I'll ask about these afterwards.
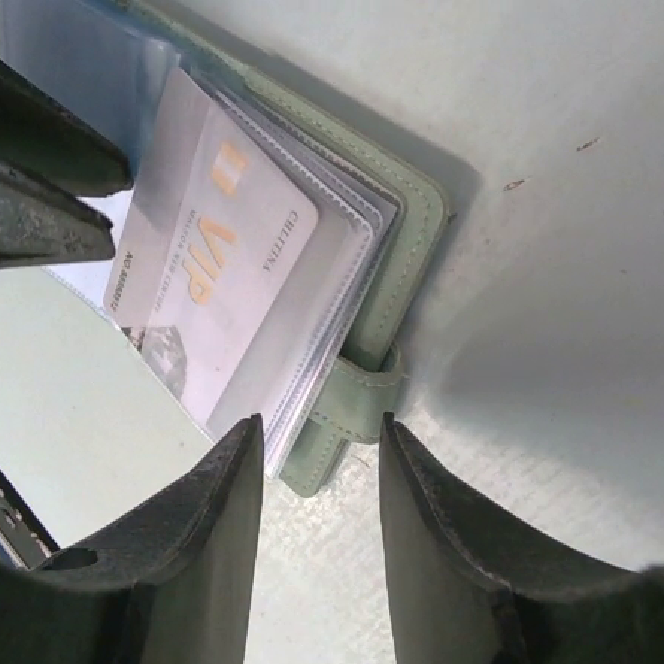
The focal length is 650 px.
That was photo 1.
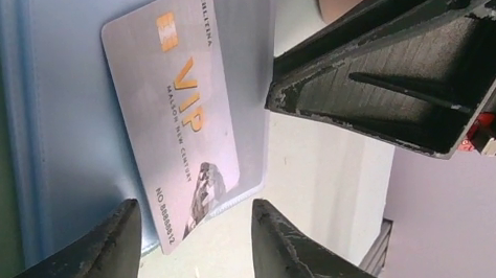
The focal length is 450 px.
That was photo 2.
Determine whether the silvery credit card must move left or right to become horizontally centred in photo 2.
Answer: Right
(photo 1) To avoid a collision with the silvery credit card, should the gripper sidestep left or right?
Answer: Right
